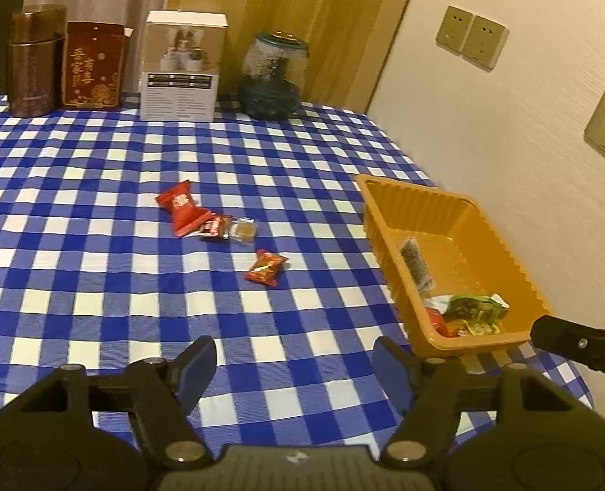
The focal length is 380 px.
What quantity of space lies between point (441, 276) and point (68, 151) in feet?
1.844

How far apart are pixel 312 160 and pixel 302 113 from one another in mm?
209

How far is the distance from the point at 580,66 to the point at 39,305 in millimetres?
717

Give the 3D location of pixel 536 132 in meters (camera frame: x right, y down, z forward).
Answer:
(0.356, -0.172, 0.474)

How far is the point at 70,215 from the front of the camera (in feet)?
1.250

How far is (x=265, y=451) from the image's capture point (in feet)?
0.197

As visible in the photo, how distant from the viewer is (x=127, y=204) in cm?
42.6

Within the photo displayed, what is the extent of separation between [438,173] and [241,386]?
0.559 m

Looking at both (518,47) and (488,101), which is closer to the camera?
(518,47)

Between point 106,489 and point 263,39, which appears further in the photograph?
point 263,39

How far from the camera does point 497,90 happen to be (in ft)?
1.760

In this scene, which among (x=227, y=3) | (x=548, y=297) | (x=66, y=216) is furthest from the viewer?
(x=227, y=3)

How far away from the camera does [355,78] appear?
81.6 cm

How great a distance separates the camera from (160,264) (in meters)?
0.371

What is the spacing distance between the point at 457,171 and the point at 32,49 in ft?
2.539

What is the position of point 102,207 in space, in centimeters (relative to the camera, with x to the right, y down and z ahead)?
(-23.9, -4.7, 40.7)

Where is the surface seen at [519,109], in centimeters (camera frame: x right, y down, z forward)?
(34.4, -21.6, 50.0)

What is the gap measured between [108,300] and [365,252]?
30.7 cm

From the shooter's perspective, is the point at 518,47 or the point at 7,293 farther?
the point at 518,47

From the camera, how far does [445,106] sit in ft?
2.142

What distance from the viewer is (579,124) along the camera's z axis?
1.322 ft

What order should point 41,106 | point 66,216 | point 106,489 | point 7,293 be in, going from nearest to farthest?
1. point 106,489
2. point 7,293
3. point 66,216
4. point 41,106

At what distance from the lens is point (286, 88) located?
0.659 meters
